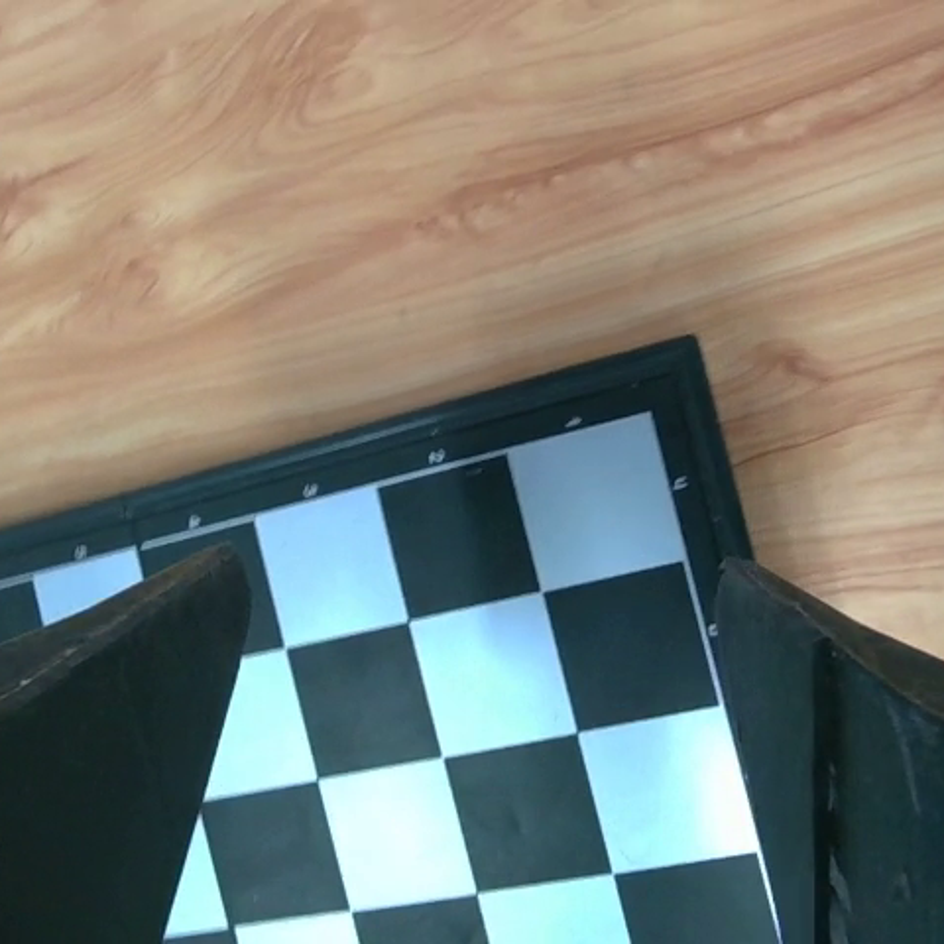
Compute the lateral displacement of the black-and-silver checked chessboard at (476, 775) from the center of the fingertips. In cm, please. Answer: 0.3 to the left
